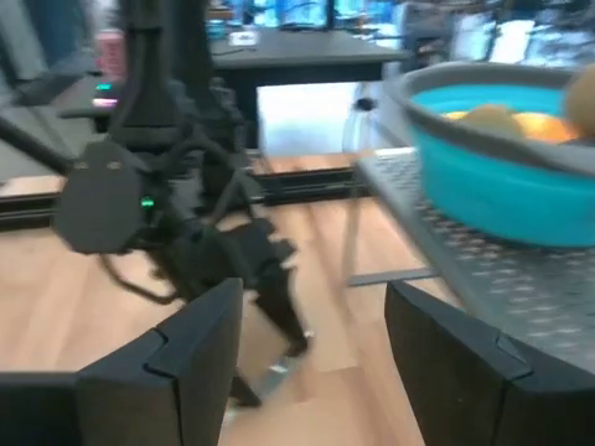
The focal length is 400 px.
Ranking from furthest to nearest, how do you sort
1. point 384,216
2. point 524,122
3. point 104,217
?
point 384,216, point 524,122, point 104,217

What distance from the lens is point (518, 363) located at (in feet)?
0.208

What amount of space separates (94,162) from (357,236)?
0.358 metres

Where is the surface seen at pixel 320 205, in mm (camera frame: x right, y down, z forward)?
(35, -27, 620)

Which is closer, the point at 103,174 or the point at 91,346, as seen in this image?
the point at 103,174

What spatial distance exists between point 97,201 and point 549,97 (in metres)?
0.376

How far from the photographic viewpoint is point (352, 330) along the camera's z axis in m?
0.404

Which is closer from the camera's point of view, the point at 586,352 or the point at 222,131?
the point at 586,352

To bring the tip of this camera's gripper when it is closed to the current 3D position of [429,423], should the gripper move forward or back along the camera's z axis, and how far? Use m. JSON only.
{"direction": "back", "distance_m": 0.026}

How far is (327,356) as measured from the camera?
1.234 feet

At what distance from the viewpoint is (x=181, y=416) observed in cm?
6.1

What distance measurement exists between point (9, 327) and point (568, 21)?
5.497 m

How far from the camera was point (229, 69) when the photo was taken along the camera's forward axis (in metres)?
0.853

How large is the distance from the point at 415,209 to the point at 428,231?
2.8 cm

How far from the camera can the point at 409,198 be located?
0.317 meters

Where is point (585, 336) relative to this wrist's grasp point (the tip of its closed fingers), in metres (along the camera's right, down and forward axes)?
(0.134, 0.036, 0.090)

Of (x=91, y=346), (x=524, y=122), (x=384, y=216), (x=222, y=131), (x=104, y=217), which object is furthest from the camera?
(x=384, y=216)

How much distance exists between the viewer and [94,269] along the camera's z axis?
47.8 cm

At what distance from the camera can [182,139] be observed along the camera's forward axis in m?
0.334

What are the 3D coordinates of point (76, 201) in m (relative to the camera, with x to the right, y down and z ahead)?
(-0.152, -0.015, 0.269)

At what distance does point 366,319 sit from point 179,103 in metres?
0.275

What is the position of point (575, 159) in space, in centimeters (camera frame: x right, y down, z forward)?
(12.7, -2.9, 18.7)

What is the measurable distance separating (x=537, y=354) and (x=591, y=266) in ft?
0.747

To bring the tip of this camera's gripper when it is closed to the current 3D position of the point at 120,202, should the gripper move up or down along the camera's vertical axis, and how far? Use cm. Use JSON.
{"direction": "up", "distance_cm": 3.3}

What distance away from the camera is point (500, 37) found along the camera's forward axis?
4.295 meters

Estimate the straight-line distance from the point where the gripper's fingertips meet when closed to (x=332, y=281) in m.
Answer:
0.362

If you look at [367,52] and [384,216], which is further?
[367,52]
